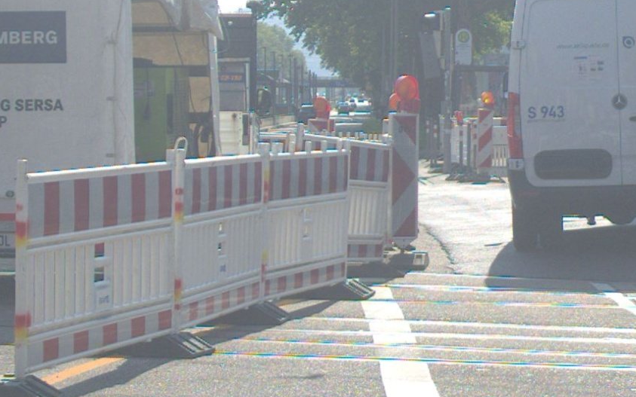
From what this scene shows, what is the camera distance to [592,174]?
2159 cm

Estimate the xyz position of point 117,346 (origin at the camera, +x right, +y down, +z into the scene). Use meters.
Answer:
(-0.99, 0.72, 12.79)

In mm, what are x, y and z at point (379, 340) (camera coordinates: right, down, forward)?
(360, 823, 15152)

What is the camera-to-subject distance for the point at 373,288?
1803 centimetres

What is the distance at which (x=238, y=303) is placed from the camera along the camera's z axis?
14.9 metres

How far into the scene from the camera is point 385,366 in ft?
45.1

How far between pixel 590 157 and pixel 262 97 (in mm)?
4675

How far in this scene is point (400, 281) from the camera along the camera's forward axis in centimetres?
1992

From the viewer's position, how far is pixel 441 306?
1750cm

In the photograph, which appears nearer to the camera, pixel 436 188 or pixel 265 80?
pixel 436 188

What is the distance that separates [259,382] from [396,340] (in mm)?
2282

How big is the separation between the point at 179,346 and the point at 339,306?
3824 millimetres

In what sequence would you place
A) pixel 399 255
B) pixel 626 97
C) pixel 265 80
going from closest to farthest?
pixel 399 255 < pixel 626 97 < pixel 265 80

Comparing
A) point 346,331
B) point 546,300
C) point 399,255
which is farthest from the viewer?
point 399,255

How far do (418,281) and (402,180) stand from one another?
0.81 metres

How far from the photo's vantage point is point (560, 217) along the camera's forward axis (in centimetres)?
2273

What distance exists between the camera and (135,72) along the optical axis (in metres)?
17.4

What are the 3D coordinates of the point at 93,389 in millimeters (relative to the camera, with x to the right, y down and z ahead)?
(-1090, 925, 12618)

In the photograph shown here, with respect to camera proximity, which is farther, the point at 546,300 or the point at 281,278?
the point at 546,300

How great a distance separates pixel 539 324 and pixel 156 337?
3571mm

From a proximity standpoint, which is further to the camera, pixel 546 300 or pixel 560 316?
pixel 546 300

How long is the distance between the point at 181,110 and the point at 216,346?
6.23 m

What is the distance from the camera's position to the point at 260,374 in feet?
43.4
